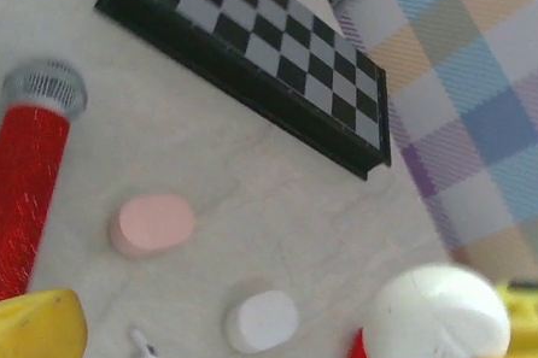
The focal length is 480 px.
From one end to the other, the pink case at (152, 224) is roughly 0.061 meters.
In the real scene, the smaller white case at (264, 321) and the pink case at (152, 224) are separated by 0.112 meters, point to point.
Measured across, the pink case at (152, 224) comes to 0.043 meters.
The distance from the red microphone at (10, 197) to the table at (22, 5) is 0.189 meters.
